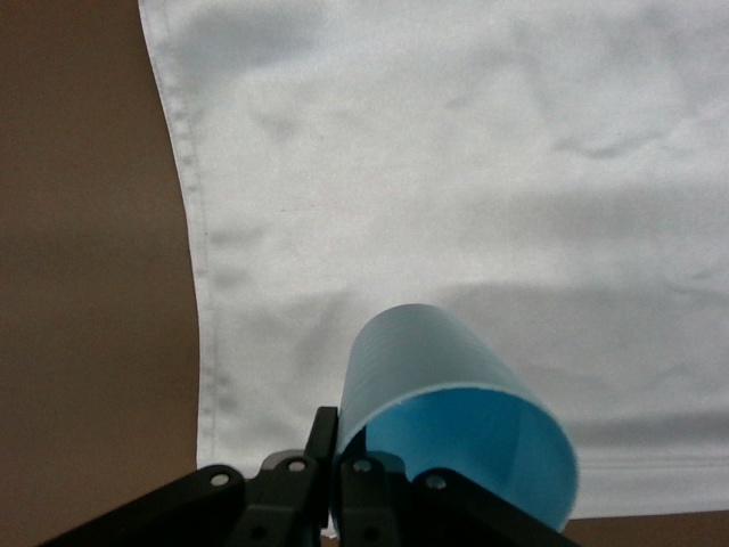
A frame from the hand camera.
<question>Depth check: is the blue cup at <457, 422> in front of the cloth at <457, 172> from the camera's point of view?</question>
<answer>yep</answer>
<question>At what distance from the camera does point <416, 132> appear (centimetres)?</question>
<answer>26.2 centimetres</answer>
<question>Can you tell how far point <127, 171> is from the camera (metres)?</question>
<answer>0.275 metres</answer>
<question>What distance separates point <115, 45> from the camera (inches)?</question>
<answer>10.5 inches</answer>
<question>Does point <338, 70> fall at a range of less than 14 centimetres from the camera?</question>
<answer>nope</answer>
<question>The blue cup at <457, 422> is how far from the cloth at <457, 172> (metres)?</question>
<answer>0.146 metres</answer>
